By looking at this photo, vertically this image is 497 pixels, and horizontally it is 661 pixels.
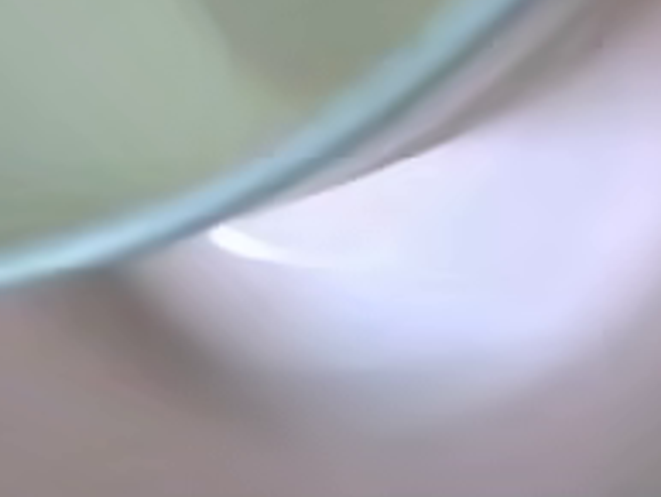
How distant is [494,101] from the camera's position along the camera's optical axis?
0.390ft

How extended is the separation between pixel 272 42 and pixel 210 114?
0.44 inches

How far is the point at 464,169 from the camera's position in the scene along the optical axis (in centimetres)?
12.1

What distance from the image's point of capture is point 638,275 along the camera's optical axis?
0.113 meters

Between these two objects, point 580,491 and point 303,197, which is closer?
point 580,491

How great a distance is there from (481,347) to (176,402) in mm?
33

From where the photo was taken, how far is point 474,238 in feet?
0.397

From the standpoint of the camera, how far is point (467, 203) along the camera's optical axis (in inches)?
4.77

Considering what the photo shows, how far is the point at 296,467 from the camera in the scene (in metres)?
0.113

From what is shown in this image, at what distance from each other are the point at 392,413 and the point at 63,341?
1.45 inches

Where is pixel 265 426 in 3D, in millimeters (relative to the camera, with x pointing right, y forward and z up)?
(-7, 118, -19)

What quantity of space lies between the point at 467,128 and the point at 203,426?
0.043m

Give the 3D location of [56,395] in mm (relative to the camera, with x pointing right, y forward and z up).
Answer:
(-28, 116, -15)

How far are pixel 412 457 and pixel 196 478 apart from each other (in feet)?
0.071

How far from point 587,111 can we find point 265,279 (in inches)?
1.58

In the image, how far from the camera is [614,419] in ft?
0.334

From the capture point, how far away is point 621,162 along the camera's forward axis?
0.376ft

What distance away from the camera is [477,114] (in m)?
0.119

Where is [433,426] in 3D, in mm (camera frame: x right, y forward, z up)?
(11, 115, -19)
